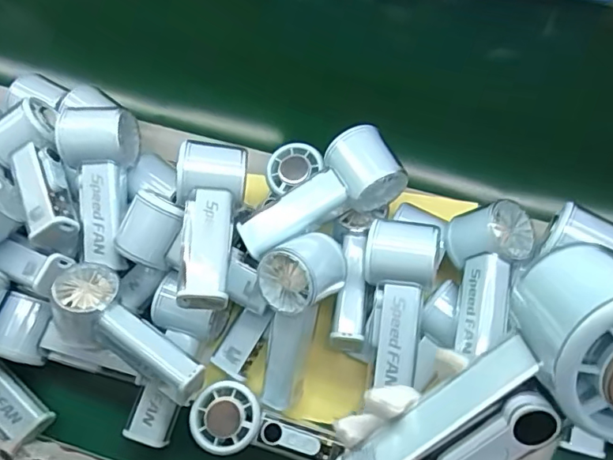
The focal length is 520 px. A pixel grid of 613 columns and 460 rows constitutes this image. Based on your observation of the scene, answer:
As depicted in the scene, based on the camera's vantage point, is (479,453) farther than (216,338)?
No

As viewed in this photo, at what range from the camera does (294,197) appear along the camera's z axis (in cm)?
47.8

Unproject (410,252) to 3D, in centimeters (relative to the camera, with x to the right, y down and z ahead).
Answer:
(8.7, 1.9, 43.3)

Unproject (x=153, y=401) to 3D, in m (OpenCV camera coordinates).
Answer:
(-0.137, 0.155, 0.484)

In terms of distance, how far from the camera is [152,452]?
0.50m

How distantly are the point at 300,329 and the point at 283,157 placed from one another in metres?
0.17

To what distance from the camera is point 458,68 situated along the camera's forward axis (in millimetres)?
723

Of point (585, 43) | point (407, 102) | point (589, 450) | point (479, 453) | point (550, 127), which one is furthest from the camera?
point (407, 102)

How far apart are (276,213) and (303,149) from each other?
0.08 metres

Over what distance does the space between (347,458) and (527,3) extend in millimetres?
606

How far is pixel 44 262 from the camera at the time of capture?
1.617 feet

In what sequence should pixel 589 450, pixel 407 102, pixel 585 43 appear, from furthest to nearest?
pixel 407 102 → pixel 585 43 → pixel 589 450

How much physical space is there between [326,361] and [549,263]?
317mm

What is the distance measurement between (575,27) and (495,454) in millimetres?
608

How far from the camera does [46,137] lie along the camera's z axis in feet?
1.71

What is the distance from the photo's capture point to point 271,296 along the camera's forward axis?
431 mm

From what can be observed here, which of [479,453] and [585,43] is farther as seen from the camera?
[585,43]

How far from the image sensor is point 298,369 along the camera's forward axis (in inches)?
18.65

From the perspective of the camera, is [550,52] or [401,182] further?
[550,52]

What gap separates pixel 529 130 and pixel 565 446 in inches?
18.31

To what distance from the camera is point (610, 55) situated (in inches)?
24.56

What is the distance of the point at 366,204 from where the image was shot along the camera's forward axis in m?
0.47

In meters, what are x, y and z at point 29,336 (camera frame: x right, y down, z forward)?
(-0.255, 0.098, 0.506)
